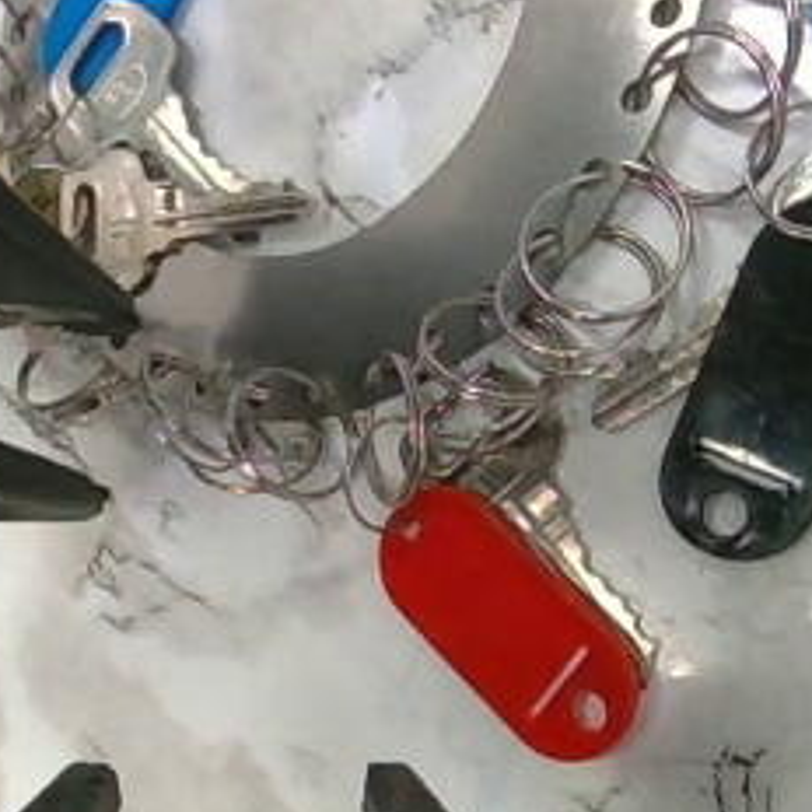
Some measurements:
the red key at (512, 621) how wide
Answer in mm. 27
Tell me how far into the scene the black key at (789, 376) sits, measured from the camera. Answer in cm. 17.7
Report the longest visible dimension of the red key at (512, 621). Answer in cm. 4.5
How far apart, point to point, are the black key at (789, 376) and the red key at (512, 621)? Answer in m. 0.051
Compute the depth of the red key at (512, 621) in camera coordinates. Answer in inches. 7.9
